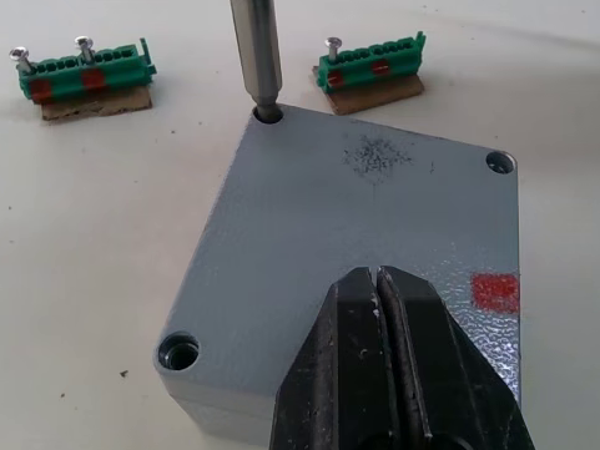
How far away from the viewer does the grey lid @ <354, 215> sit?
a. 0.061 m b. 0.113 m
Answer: b
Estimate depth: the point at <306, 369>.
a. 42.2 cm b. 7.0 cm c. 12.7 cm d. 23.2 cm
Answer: b
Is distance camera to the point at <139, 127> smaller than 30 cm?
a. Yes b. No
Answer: a
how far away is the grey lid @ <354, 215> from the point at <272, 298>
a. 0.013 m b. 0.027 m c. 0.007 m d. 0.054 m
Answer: b
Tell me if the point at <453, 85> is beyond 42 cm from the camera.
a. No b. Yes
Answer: a
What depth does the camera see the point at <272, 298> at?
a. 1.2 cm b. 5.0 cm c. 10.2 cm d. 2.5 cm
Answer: c
